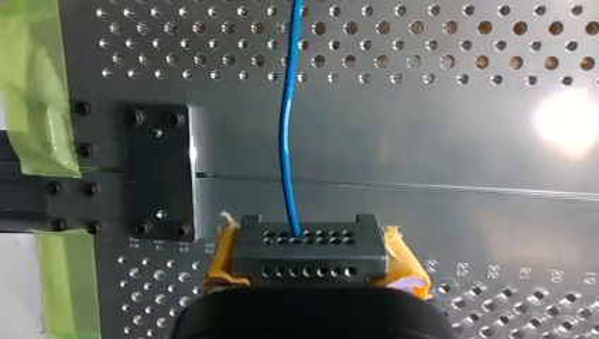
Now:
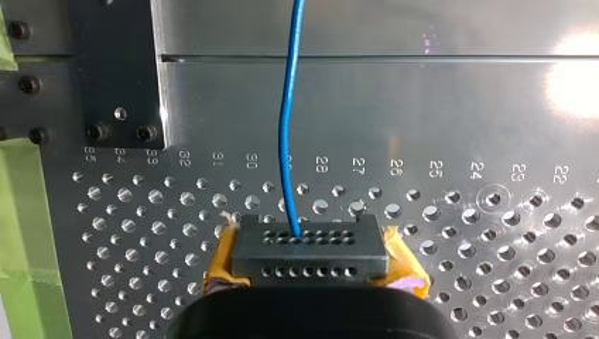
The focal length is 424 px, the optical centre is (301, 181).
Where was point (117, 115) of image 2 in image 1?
[159, 215]
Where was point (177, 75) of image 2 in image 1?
[208, 187]
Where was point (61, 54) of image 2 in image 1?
[117, 168]
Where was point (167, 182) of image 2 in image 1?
[194, 266]
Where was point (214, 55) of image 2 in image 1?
[236, 174]
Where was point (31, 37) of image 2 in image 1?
[94, 155]
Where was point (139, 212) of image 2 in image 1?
[170, 288]
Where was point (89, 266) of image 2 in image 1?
[126, 330]
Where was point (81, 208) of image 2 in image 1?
[123, 284]
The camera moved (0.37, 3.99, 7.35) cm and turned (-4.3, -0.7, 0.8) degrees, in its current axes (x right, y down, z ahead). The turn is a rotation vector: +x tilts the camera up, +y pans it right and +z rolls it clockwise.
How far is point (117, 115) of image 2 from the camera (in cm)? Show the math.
Match in image 1: (159, 215)
Lens distortion: small
Without the rotation = (159, 215) rotated by (4.3, 0.7, -0.8) degrees = (165, 185)
Disparity in y = 185 - 115 = 70 px
Pixels from centre = 185 - 181 = 4 px
Depth = (focal length · move down - pixels from centre · move ahead) / disparity = (424 · 3.99 - 4 · 7.35) / 70 = (1691.76 - 29.4) / 70 = 1662.36 / 70 = 23.7 cm
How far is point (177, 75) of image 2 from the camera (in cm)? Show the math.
Match in image 1: (208, 187)
Lens distortion: small
Without the rotation = (208, 187) rotated by (4.3, 0.7, -0.8) degrees = (213, 156)
Disparity in y = 156 - 75 = 81 px
Pixels from centre = 156 - 181 = -25 px
Depth = (focal length · move down - pixels from centre · move ahead) / disparity = (424 · 3.99 - (-25) · 7.35) / 81 = (1691.76 - (-183.75)) / 81 = 1875.51 / 81 = 23.2 cm
